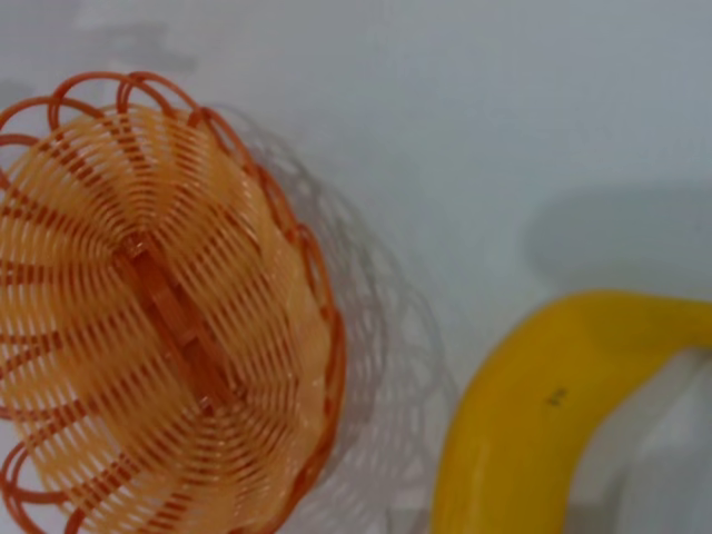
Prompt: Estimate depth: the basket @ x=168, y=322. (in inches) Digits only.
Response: 9.9

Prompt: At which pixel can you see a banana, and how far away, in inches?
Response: x=534, y=413, 7.6 inches

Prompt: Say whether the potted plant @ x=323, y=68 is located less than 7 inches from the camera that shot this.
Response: Not in this picture.

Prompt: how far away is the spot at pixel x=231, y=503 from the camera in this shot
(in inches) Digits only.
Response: 8.4

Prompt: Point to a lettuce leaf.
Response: Lettuce leaf not found.

